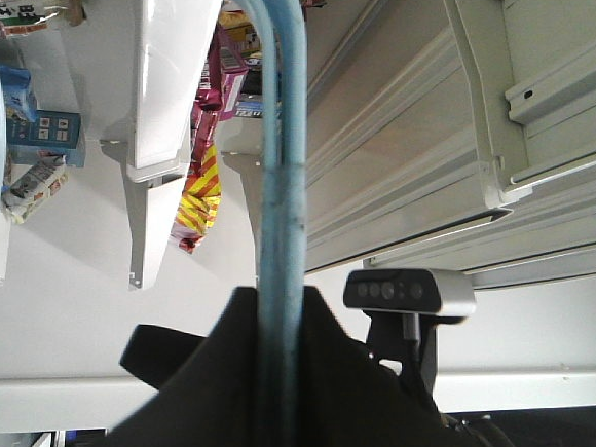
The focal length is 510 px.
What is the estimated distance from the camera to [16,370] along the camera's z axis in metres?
1.182

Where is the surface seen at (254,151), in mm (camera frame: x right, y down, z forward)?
(-117, -191, 1334)

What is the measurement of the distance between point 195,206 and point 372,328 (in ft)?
1.164

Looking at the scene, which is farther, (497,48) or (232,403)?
(497,48)

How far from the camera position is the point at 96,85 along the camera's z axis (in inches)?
36.02

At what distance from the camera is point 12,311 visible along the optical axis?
1.202m

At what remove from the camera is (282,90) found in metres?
0.097

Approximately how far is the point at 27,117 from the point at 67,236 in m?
0.473

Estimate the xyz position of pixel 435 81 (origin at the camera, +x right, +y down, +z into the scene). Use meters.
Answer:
(0.147, -0.152, 0.542)

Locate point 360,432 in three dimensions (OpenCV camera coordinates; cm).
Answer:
(0.8, 2.6, 6.7)

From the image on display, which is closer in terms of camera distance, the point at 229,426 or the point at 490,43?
the point at 229,426

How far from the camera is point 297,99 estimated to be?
0.320 feet

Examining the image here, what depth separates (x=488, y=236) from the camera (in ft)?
3.085

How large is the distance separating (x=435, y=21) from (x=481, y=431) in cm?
39.4

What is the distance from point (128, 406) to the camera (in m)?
1.252

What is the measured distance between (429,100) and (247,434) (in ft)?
1.777

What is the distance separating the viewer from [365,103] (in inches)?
27.51

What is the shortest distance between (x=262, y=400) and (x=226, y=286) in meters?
1.311

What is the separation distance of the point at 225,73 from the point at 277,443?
1.699 ft

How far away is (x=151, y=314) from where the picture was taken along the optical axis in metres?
1.304

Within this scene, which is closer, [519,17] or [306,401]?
[306,401]

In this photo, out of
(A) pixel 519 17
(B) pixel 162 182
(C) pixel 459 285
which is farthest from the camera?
(A) pixel 519 17

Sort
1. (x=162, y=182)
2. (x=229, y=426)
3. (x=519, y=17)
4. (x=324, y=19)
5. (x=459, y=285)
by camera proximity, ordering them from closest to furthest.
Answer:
(x=229, y=426) < (x=459, y=285) < (x=162, y=182) < (x=519, y=17) < (x=324, y=19)
